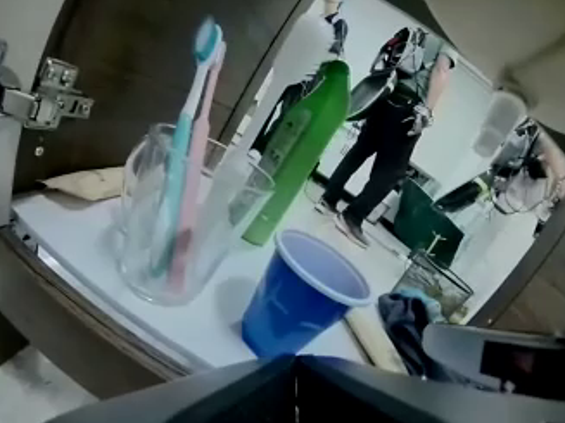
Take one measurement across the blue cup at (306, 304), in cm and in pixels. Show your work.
Real size ≈ 5.3 cm
Endpoints: (257, 284), (340, 319)
Size in pixels = sqrt((340 - 257)^2 + (319 - 284)^2) = 90 px
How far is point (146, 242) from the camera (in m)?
0.15
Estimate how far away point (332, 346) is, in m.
0.22
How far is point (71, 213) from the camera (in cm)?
16.8
